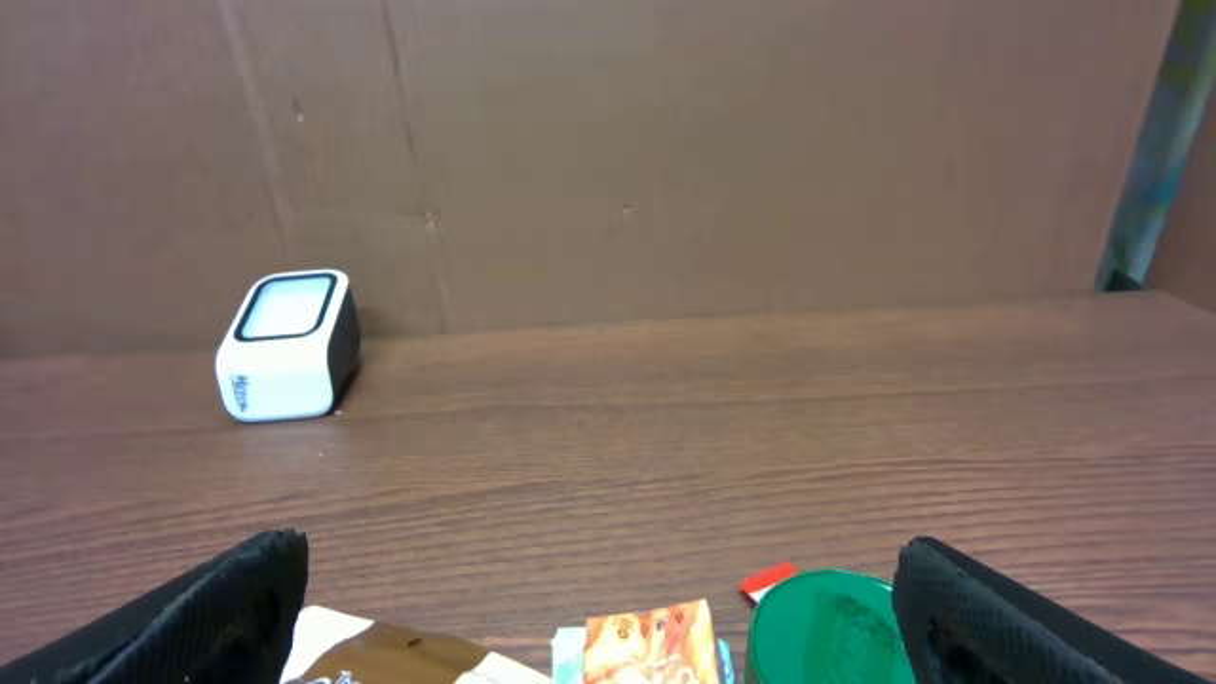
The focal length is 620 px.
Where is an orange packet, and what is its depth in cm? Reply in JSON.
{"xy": [652, 646], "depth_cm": 23.0}
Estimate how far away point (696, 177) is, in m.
0.579
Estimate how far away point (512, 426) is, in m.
0.468
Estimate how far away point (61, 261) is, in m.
0.626
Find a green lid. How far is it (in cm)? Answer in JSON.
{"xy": [825, 633], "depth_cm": 19.5}
